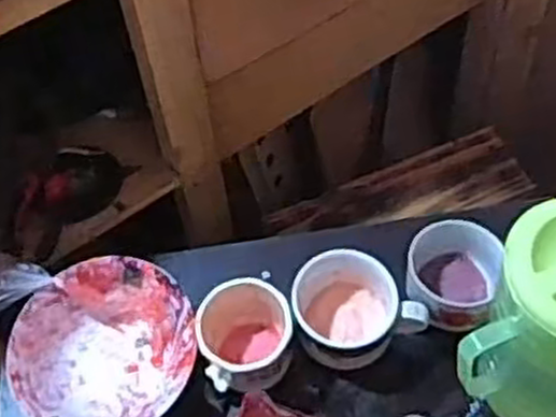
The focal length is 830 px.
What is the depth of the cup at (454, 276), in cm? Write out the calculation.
Opposite edges: (454, 219), (454, 332)
Physical size ~ 9.8 cm
Size in the image = 332 - 219 = 113 px
Depth = focal length * physical size / size in the image = 830 * 9.8 / 113 = 72.0 cm
